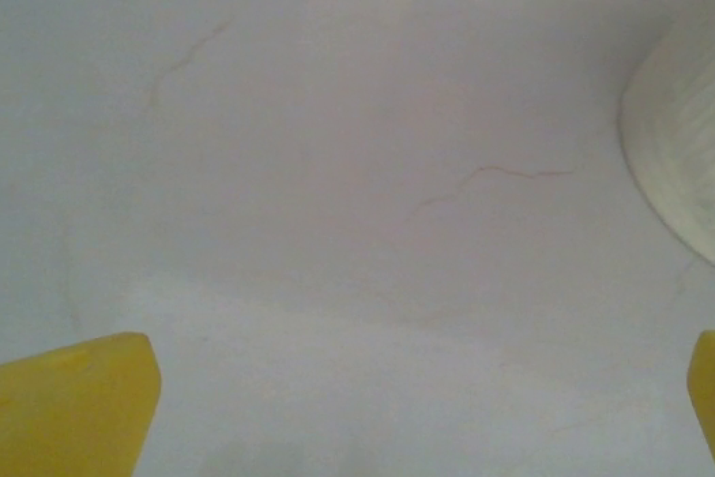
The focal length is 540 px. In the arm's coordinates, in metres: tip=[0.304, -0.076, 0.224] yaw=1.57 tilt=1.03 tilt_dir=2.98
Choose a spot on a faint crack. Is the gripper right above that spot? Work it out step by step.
Faint crack: pixel (470, 177)
Going straight down, the gripper lands at: (317, 447)
Error right in the picture ≈ 0.088 m
Error up in the picture ≈ 0.164 m
Picture right, in the arm's axes = (cos(yaw), sin(yaw)) = (cos(1.57), sin(1.57)) = (0.001, 1.000)
Picture up, in the arm's axes = (-sin(yaw), cos(yaw)) = (-1.000, 0.001)
Move = error right × picture right + error up × picture up = 0.088 × (0.001, 1.000) + 0.164 × (-1.000, 0.001) = (-0.164, 0.088) m
Target = tip + move = (0.304, -0.076) + (-0.164, 0.088) = (0.140, 0.012) m
Length of the move = √((-0.164)² + 0.088²) = 0.186 m
Lined up (within 0.02 m)? 0.186 ≥ 0.02, so no
